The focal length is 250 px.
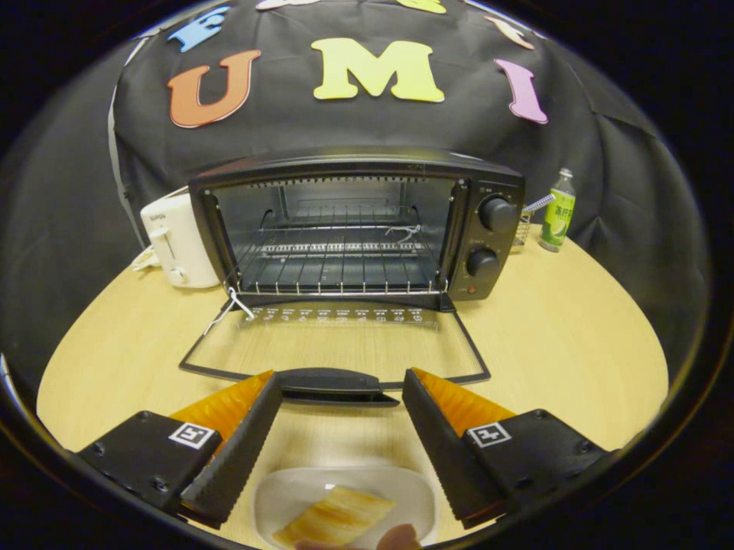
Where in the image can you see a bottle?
[557, 210]

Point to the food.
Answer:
(333, 518)

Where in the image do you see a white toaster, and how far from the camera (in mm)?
[177, 241], 252 mm

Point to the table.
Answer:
(560, 344)

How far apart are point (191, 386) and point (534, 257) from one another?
0.587 m

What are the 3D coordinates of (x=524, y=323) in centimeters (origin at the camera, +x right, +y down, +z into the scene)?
(20.5, 7.0, 26.3)

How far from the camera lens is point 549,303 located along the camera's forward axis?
290 mm

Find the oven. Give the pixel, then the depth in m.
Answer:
(357, 229), 0.396 m

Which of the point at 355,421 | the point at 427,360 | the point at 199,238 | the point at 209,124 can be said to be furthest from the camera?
the point at 209,124

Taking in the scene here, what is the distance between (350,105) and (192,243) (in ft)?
1.763

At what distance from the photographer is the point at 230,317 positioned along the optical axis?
27.2 centimetres

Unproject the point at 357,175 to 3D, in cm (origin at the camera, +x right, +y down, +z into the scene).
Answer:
(-0.6, -9.6, 19.1)

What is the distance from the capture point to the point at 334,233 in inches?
15.08

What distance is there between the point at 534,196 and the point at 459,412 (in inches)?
33.41

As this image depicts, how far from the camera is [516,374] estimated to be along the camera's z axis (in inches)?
7.97

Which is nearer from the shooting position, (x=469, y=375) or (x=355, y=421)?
(x=355, y=421)

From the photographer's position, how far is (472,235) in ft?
0.727

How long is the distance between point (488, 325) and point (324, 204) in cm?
35.4

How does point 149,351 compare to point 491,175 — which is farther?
point 149,351

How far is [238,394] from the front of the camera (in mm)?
101

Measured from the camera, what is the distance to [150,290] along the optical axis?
0.316 meters

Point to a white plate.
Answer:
[418,493]

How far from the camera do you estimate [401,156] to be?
0.194 metres
